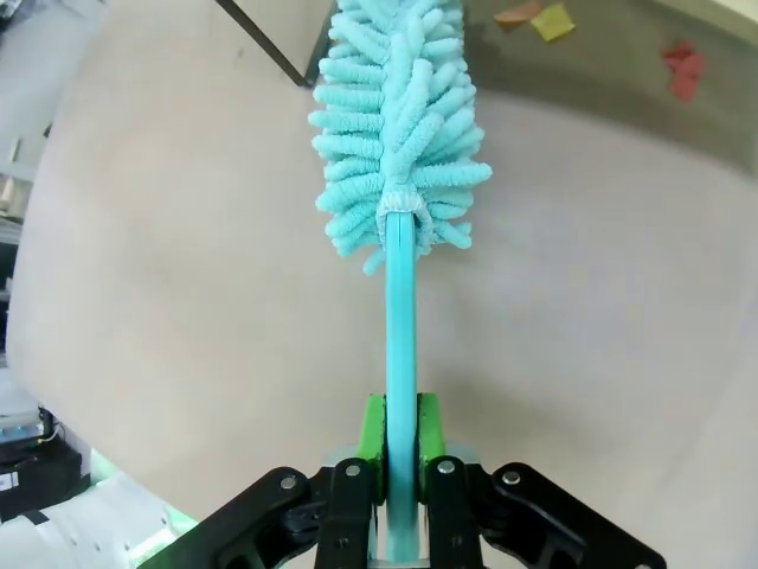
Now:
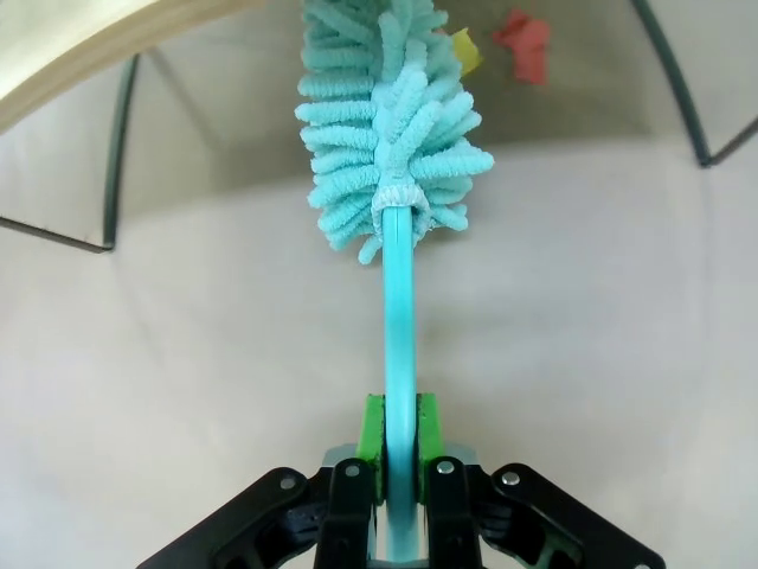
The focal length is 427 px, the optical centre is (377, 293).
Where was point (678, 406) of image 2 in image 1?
[705, 377]
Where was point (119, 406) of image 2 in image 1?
[263, 213]
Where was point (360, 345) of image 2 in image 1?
[498, 228]
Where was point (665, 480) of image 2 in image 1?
[676, 434]
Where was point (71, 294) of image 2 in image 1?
[249, 112]
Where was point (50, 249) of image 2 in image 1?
[237, 71]
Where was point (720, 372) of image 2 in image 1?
[742, 369]
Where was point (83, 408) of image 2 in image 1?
[222, 208]
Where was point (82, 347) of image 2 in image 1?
[243, 157]
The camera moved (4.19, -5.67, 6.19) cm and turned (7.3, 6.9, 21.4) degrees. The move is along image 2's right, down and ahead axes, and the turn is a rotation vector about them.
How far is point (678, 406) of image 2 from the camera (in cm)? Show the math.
Match in image 1: (705, 377)
Lens distortion: too large to triangulate
Depth by eye ≈ 19.2 cm
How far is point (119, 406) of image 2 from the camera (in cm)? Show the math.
Match in image 1: (263, 213)
Lens distortion: too large to triangulate
Depth by eye ≈ 25.2 cm
